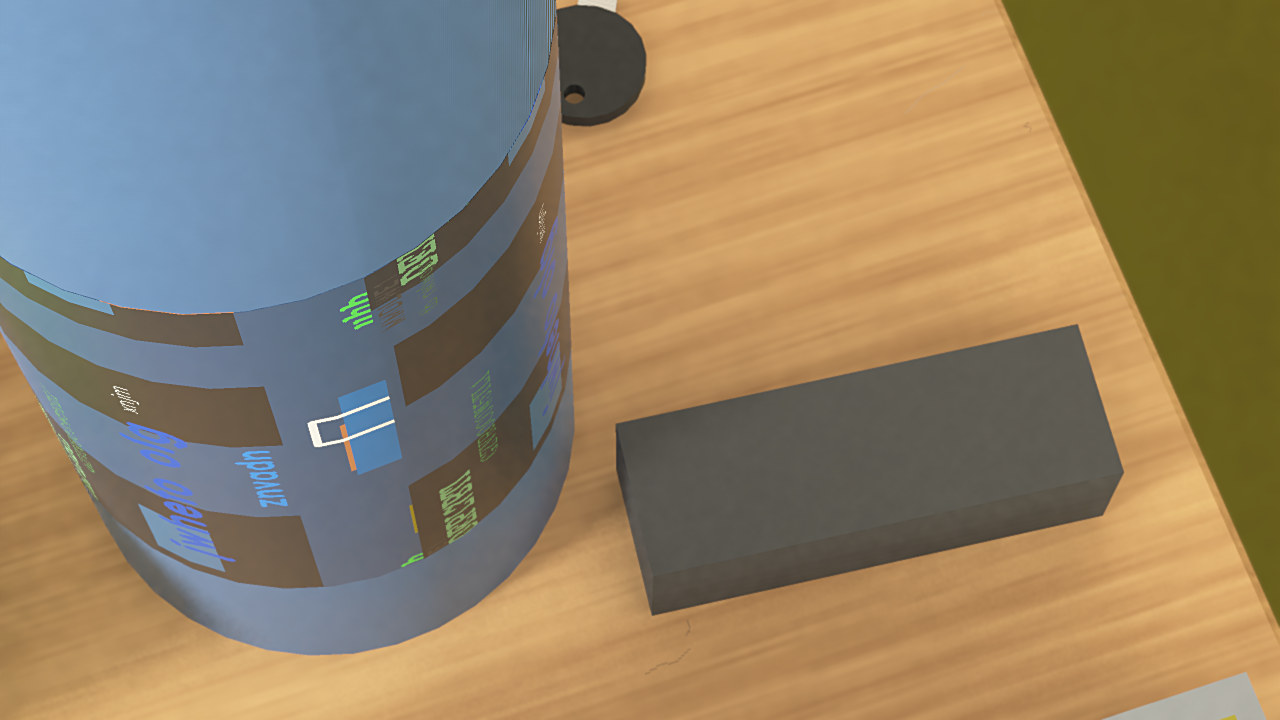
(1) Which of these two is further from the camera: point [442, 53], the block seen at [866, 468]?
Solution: The block seen at [866, 468]
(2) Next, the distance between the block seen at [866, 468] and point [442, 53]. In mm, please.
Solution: Roughly 184mm
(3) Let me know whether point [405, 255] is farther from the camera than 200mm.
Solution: Yes
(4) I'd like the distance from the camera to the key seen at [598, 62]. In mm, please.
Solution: Roughly 534mm
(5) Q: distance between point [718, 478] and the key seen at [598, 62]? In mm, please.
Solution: Roughly 94mm
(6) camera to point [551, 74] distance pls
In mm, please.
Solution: Roughly 371mm
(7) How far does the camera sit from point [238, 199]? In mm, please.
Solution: Roughly 323mm
